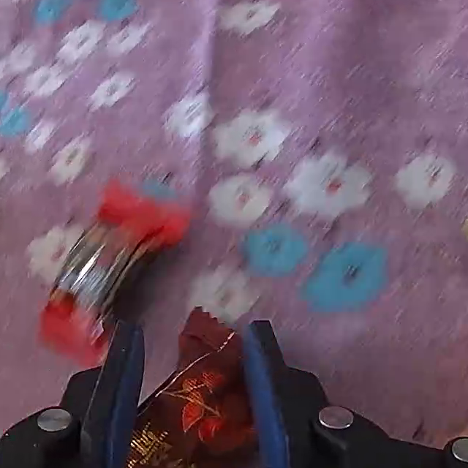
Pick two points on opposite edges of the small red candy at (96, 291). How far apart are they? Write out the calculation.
True span ~ 6.5 cm
Edges: (60, 352), (153, 196)
Apparent span = sqrt((153 - 60)**2 + (352 - 196)**2) = 182 px
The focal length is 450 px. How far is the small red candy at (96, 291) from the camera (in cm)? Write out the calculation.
Distance from the camera = focal length * true span / apparent span = 450 * 6.5 / 182 = 16.1 cm
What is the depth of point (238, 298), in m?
0.14
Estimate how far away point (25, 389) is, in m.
0.15
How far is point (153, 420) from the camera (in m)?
0.11
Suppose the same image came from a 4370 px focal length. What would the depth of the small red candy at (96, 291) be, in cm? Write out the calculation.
Distance from the camera = focal length * true span / apparent span = 4370 * 6.5 / 182 = 156.1 cm
